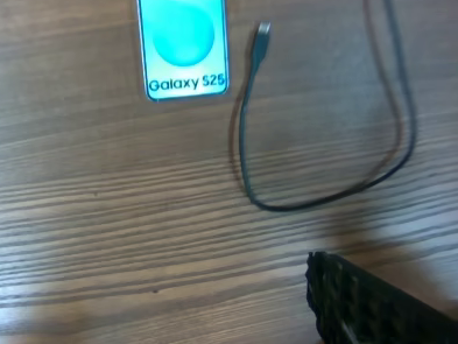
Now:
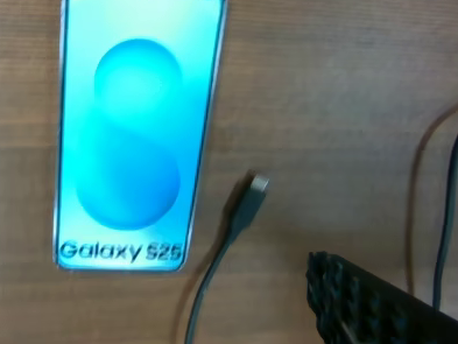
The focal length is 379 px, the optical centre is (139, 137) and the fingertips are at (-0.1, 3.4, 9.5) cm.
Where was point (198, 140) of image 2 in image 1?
[220, 2]
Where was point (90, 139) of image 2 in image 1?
[157, 10]
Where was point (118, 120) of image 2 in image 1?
out of view
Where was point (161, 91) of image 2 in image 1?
out of view
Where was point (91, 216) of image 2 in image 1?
[165, 60]
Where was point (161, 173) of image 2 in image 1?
[202, 25]
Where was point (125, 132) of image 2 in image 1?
[177, 4]
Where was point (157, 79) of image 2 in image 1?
out of view
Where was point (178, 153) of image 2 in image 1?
[210, 12]
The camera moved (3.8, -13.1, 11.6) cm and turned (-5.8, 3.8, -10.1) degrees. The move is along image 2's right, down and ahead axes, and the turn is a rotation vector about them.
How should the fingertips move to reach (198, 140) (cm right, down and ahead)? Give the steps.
Match in image 1: (220, 2)
Lens distortion: small
Corrected for the turn = (220, 2) rotated by (5.8, -3.8, 10.1) degrees = (223, -26)
Shift in y = -26 − 140 = -166 px
Pixels from centre = -26 − 137 = -163 px
Depth = (focal length × move down − pixels from centre × move ahead) ÷ shift = (379 × (-13.1) − (-163) × 11.6) ÷ (-166) = (-4964.9 − (-1890.8)) ÷ (-166) = -3074.1 ÷ (-166) = 18.5 cm
Right of the camera = (x − centre x) × depth ÷ focal length = (198 − 139) × 18.5 ÷ 379 = 2.9 cm
Down from the camera = (y − centre y) × depth ÷ focal length = (140 − 137) × 18.5 ÷ 379 = 0.1 cm
Offset = (right, down, depth) − fingertips = (2.9, 0.1, 18.5) − (-0.1, 3.4, 9.5) = (3.0, -3.3, 9.0) cm
Between the fingers? no
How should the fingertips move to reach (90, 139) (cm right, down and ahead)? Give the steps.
Match in image 1: (157, 10)
Lens distortion: small
Corrected for the turn = (157, 10) rotated by (5.8, -3.8, 10.1) degrees = (158, -31)
Shift in y = -31 − 139 = -170 px
Pixels from centre = -31 − 137 = -168 px
Depth = (focal length × move down − pixels from centre × move ahead) ÷ shift = (379 × (-13.1) − (-168) × 11.6) ÷ (-170) = (-4964.9 − (-1948.8)) ÷ (-170) = -3016.1 ÷ (-170) = 17.7 cm
Right of the camera = (x − centre x) × depth ÷ focal length = (90 − 139) × 17.7 ÷ 379 = -2.3 cm
Down from the camera = (y − centre y) × depth ÷ focal length = (139 − 137) × 17.7 ÷ 379 = 0.1 cm
Offset = (right, down, depth) − fingertips = (-2.3, 0.1, 17.7) − (-0.1, 3.4, 9.5) = (-2.2, -3.3, 8.2) cm
Between the fingers? no
